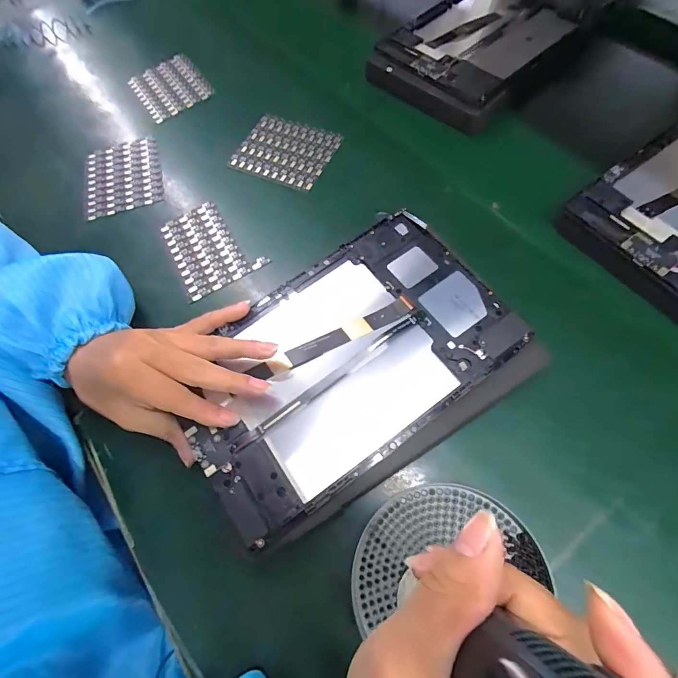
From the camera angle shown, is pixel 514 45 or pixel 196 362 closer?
pixel 196 362

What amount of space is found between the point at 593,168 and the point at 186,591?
0.466 metres

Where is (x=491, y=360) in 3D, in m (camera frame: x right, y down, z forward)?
(0.106, 0.015, 0.265)

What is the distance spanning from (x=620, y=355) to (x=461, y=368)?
0.450 feet

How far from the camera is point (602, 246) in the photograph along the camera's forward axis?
30.7 centimetres

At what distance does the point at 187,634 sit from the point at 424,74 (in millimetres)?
520

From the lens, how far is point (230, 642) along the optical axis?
0.241 metres

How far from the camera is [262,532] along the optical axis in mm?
238

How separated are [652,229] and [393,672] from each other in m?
0.344

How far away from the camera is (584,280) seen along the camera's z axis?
0.318m

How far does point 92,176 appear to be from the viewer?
0.414m

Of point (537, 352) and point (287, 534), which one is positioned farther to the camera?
point (537, 352)

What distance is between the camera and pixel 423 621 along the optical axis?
0.410ft

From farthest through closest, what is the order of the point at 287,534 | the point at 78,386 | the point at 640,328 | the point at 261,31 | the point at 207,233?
the point at 261,31 > the point at 207,233 > the point at 640,328 > the point at 78,386 > the point at 287,534

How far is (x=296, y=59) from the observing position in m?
0.492

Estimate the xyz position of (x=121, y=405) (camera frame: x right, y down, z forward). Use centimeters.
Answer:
(-15.3, 4.7, 26.9)

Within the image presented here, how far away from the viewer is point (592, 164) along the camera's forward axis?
34.5cm

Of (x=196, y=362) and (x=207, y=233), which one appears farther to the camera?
(x=207, y=233)

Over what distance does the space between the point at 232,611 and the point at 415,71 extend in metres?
0.507

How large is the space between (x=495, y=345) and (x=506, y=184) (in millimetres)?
193

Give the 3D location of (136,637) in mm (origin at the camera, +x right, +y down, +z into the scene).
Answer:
(-165, 244, 313)

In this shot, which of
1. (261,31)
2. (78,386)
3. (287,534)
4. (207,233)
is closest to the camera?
(287,534)

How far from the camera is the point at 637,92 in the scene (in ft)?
1.235
